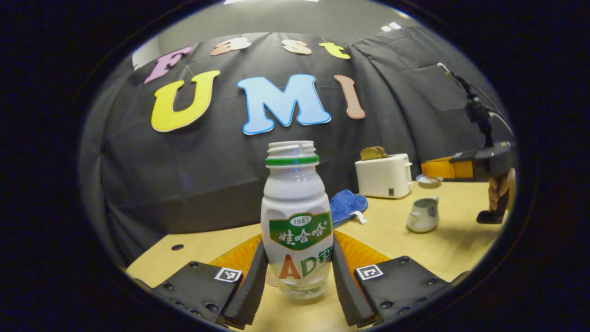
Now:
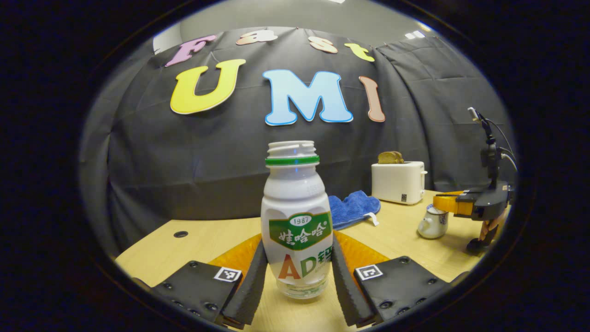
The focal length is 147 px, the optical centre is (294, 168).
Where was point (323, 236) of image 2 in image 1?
on the gripper
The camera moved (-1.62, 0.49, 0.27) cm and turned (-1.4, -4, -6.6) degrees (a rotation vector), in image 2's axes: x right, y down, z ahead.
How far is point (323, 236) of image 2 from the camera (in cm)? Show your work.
Match in image 1: it moves with the camera, so can't triangulate
Depth ≈ 9.1 cm
